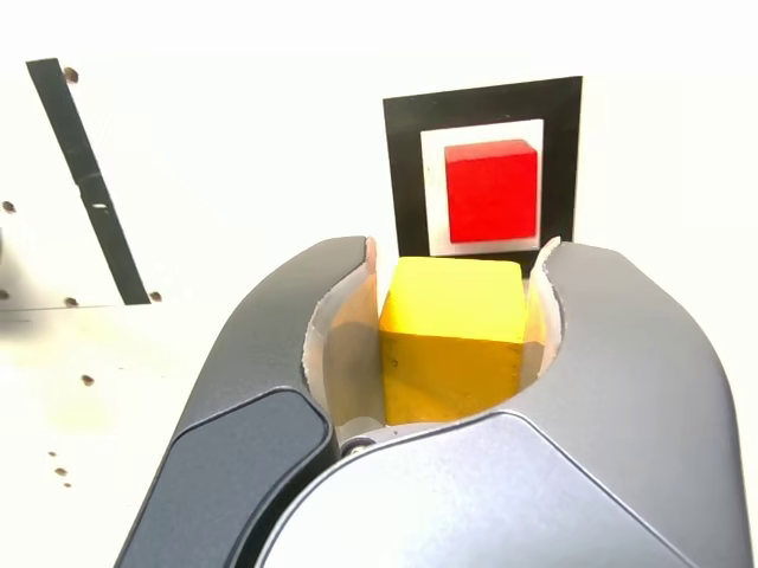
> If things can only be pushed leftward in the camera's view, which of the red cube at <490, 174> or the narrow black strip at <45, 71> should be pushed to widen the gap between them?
The narrow black strip
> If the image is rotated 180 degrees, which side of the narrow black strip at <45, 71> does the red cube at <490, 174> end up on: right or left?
Left
